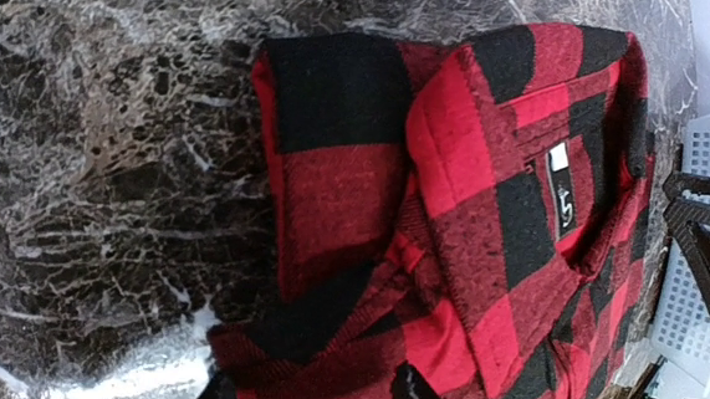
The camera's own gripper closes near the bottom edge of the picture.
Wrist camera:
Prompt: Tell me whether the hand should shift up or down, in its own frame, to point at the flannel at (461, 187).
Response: You'd move up.

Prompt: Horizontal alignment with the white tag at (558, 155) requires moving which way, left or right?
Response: I'd say right.

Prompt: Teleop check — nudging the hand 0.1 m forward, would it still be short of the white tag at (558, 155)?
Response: no

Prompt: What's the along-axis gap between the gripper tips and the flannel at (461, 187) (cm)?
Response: About 2.9 cm along the axis.

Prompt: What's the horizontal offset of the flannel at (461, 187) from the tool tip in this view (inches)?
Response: About 1.4 in to the right, I think.

